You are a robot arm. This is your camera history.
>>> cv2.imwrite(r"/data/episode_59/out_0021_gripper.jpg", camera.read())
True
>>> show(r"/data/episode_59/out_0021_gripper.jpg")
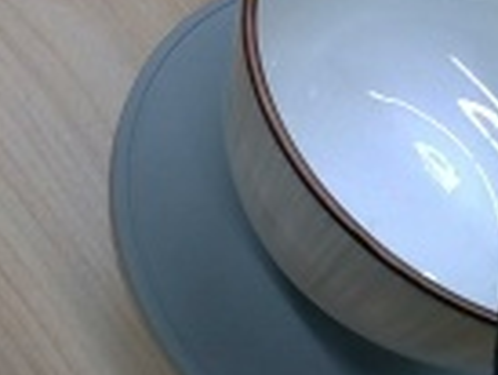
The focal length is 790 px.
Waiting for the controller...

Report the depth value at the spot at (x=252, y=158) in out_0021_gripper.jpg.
~15.3 centimetres.

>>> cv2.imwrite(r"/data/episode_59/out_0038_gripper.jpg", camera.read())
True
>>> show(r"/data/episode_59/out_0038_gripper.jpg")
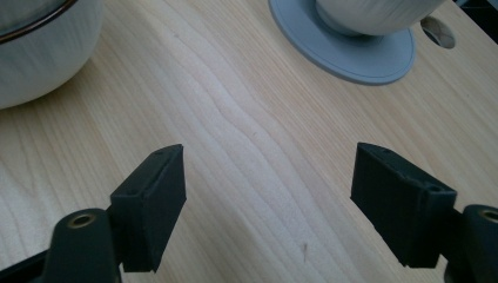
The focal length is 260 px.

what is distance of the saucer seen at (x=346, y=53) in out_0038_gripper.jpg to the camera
~22.3 centimetres.

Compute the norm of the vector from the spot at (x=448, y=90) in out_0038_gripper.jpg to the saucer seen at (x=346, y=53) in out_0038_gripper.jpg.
~12.2 centimetres.

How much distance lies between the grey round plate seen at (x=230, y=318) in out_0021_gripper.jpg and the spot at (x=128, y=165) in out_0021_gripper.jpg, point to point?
~4.8 centimetres.

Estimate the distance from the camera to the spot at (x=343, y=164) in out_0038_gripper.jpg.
~18.2 centimetres.

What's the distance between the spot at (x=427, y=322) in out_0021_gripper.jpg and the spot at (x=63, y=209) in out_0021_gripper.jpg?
~9.8 centimetres.

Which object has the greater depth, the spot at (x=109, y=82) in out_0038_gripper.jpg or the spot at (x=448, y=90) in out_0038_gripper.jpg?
The spot at (x=448, y=90) in out_0038_gripper.jpg.

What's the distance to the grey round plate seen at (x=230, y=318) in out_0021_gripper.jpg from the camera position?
~19.4 centimetres.

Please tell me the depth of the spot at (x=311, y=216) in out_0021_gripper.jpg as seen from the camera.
~14.2 centimetres.

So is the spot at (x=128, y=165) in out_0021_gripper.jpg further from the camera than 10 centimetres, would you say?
Yes.

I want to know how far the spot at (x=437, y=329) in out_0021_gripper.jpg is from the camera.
~14.3 centimetres.

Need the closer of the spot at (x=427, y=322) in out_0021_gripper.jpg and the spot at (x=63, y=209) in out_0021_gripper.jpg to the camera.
The spot at (x=427, y=322) in out_0021_gripper.jpg.

